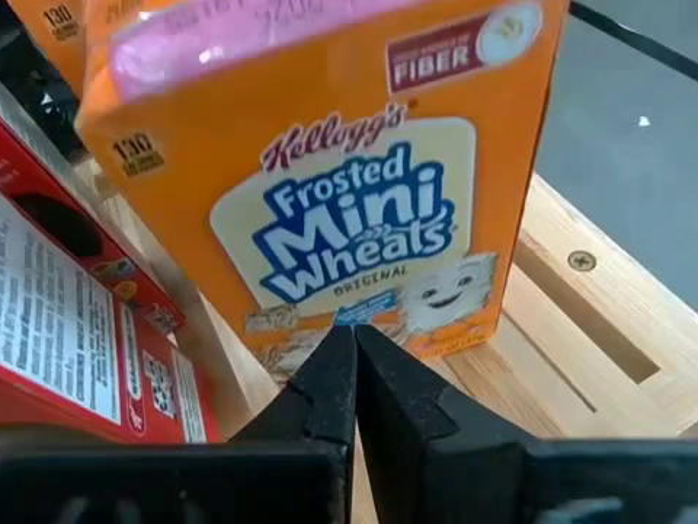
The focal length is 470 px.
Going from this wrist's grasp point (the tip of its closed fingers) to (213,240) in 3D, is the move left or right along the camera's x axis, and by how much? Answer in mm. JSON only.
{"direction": "left", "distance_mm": 27}

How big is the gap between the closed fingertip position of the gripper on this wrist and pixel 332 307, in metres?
0.01

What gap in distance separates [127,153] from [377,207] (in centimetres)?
4.6

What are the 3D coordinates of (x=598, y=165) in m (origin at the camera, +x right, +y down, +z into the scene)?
(0.713, -0.278, 1.421)

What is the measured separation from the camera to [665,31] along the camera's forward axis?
66.03 inches

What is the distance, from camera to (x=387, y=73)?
6.9 cm

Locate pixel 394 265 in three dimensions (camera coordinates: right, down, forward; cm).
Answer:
(1.0, 0.1, 11.0)

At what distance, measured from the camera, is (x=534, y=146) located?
0.09m

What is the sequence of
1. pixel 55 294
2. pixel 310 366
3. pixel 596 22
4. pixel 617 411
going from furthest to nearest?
pixel 596 22, pixel 617 411, pixel 55 294, pixel 310 366

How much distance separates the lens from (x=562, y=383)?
0.15 metres

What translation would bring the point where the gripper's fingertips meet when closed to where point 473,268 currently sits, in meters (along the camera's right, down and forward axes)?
(0.029, -0.017, 0.011)

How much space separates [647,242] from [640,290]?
128.1cm

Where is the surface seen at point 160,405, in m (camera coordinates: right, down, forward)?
(-0.053, 0.040, 0.129)

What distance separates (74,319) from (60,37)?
0.06m

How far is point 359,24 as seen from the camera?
2.46 inches

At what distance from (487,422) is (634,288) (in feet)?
0.41

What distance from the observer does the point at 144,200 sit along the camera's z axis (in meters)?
0.07

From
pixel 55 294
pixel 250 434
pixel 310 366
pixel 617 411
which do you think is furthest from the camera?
pixel 617 411

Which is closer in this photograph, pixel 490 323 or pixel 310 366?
pixel 310 366

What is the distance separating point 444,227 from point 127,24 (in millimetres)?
70

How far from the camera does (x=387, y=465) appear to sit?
0.254 feet

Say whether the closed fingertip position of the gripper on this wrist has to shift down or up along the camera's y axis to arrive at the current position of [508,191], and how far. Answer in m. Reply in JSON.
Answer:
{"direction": "up", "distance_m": 0.033}

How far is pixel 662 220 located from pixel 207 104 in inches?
58.26

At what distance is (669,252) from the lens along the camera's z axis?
4.041ft

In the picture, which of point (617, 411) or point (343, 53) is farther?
point (617, 411)

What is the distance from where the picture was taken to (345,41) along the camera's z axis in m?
0.06

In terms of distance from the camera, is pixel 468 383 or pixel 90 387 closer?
pixel 90 387
